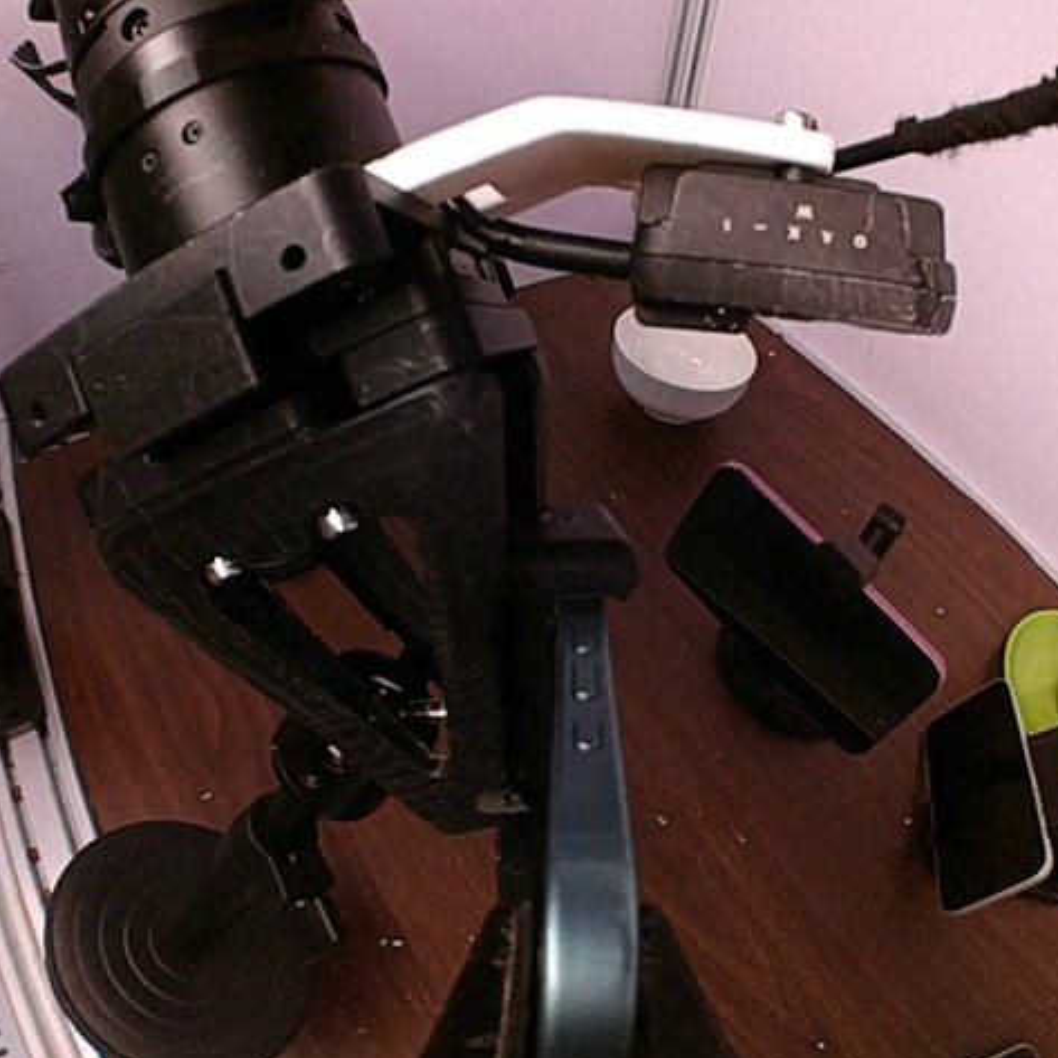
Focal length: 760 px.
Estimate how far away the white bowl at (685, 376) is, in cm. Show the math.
Real size ≈ 10.4 cm
Edge pixels: (615, 358), (745, 387)
Apparent size = √((745 − 615)² + (387 − 358)²) = 133 px
Depth = focal length × real size ÷ apparent size = 760 × 10.4 ÷ 133 = 59.4 cm
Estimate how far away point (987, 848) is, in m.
0.350
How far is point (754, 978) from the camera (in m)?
0.350
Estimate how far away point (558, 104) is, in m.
0.097
